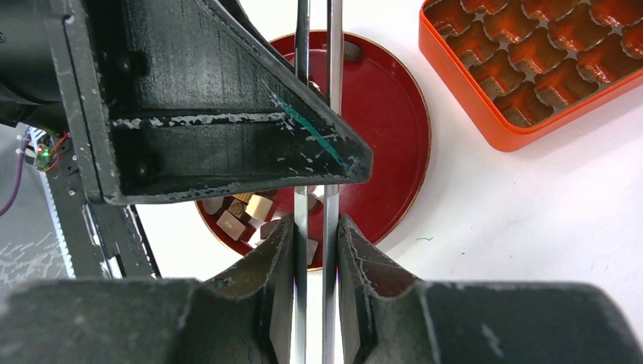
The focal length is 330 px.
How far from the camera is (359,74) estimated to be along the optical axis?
1.355 feet

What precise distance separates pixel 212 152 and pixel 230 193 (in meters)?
0.01

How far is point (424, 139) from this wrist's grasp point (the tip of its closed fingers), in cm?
24.9

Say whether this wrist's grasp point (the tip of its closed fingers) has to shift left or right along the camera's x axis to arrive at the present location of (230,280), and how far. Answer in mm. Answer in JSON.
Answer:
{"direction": "left", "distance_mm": 19}

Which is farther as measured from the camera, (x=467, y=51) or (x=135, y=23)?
(x=467, y=51)

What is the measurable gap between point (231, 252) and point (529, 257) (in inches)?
12.98

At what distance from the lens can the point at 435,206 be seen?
358mm

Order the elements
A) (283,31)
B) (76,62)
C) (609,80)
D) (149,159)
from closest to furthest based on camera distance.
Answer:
(76,62) < (149,159) < (609,80) < (283,31)

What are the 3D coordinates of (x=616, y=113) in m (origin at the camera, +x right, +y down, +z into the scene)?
(0.304, -0.071, 0.333)

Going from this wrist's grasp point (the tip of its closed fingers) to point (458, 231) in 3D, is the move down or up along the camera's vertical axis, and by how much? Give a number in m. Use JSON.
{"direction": "down", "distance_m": 0.035}

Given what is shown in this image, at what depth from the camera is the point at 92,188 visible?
0.289ft

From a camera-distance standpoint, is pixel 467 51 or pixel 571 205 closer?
pixel 571 205

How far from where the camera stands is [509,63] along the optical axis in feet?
1.08

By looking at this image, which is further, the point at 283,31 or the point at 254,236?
the point at 283,31

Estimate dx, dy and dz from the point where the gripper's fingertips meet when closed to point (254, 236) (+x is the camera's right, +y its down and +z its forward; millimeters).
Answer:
(-77, 47, 245)

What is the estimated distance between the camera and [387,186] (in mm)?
374

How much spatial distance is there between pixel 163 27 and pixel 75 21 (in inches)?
0.80

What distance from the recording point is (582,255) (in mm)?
312

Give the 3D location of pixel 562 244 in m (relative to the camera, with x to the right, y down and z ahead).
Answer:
(0.238, 0.060, 0.319)

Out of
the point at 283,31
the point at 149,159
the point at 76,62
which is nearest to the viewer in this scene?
the point at 76,62

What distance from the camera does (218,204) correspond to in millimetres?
403

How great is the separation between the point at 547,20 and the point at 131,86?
1.273 ft

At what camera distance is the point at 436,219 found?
35.4 cm

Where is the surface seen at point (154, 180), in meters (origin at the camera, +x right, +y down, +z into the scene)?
(-0.051, -0.001, 0.100)

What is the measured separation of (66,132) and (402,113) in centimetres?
51.2

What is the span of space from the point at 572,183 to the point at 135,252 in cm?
52.8

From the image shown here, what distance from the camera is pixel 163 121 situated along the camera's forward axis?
0.09m
